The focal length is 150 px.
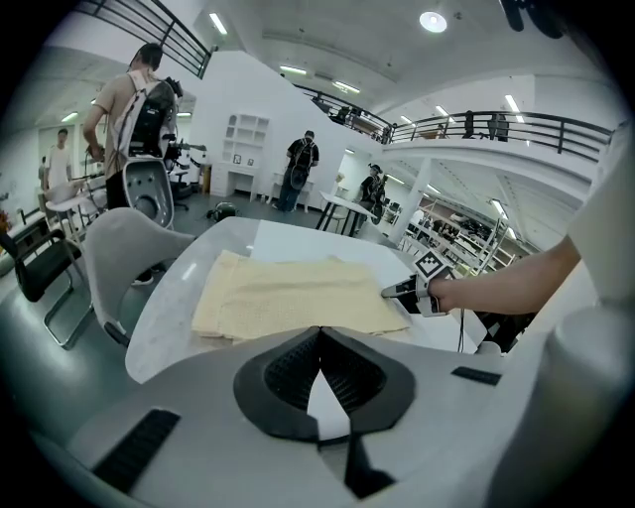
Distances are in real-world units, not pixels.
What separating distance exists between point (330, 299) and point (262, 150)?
12.794 ft

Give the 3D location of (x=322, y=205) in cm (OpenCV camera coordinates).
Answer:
(11.7, -130.7, 402.8)

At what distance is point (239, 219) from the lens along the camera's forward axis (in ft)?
1.939

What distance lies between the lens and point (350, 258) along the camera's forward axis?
1.946 ft

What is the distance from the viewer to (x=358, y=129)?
14.711ft

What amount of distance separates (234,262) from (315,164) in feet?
9.674

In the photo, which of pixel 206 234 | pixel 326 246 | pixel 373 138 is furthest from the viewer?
pixel 373 138

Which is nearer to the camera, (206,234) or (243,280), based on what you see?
(243,280)

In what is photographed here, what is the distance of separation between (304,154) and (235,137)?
1.803m

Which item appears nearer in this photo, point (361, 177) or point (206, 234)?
point (206, 234)

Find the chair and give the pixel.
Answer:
(119, 248)

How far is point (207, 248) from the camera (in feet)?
1.256

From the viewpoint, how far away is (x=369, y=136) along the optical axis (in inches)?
183.37

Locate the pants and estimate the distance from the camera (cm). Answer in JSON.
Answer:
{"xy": [288, 298], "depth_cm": 31.2}

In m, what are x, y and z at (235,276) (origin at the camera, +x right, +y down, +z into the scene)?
(-0.185, 0.052, 0.308)

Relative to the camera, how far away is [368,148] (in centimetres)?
476.8

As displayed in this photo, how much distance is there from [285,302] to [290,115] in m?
4.108

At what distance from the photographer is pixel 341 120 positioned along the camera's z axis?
4.389 m

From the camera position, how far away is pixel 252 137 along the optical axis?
9.083ft
